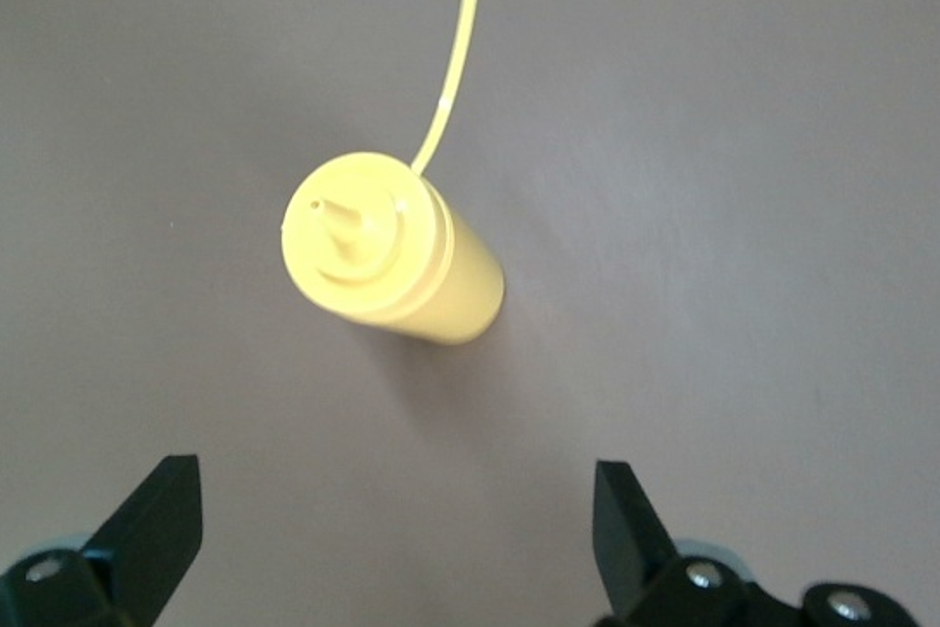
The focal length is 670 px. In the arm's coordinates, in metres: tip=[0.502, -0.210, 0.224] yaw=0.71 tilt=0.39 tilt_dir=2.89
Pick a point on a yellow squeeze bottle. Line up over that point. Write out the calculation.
Yellow squeeze bottle: at (391, 256)
Going straight down, the gripper lands at: (517, 412)
Gap right in the picture: about -0.022 m
Gap up in the picture: about 0.064 m
Picture right, in the arm's axes = (cos(yaw), sin(yaw)) = (cos(0.71), sin(0.71)) = (0.758, 0.652)
Picture up, in the arm's axes = (-sin(yaw), cos(yaw)) = (-0.652, 0.758)
Move = gap right * picture right + gap up * picture up = -0.022 * (0.758, 0.652) + 0.064 * (-0.652, 0.758) = (-0.058, 0.034) m
New position = tip + move = (0.502, -0.210) + (-0.058, 0.034) = (0.444, -0.176) m
Distance to move = sqrt((-0.058)^2 + 0.034^2) = 0.067 m
Lined up already (within 0.02 m)? 0.067 >= 0.02, so no
